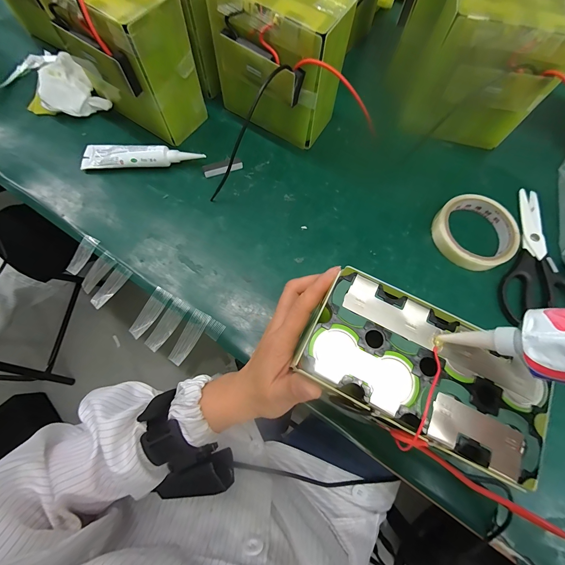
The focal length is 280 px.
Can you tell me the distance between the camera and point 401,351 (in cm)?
16.8

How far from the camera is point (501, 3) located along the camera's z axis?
269 millimetres

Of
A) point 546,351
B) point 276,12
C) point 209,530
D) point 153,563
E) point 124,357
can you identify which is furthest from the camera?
point 124,357

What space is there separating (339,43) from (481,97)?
0.595 feet

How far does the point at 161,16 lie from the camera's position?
0.887 feet

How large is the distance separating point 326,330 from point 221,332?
6.73 inches

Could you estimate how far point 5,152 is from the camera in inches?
14.71

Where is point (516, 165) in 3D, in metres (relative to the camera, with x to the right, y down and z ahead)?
(0.333, -0.167, 0.391)

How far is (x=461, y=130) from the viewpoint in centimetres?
37.7

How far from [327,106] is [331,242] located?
0.187 metres

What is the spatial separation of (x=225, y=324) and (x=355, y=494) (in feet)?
0.939

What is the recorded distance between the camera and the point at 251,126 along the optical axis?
1.281ft

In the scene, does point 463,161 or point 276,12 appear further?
point 463,161

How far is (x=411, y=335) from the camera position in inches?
6.76

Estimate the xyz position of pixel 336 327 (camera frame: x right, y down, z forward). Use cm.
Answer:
(3.3, 2.7, 17.2)

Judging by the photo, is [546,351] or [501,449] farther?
[501,449]

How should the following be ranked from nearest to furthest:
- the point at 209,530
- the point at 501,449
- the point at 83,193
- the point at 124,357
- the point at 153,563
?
1. the point at 501,449
2. the point at 153,563
3. the point at 209,530
4. the point at 83,193
5. the point at 124,357

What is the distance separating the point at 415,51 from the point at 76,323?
3.588 ft

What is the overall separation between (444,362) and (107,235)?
369 mm

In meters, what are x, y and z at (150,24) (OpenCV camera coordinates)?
(-0.127, -0.249, 0.266)

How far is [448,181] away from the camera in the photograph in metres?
0.387

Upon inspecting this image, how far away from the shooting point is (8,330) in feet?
3.085

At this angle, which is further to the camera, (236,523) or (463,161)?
(463,161)
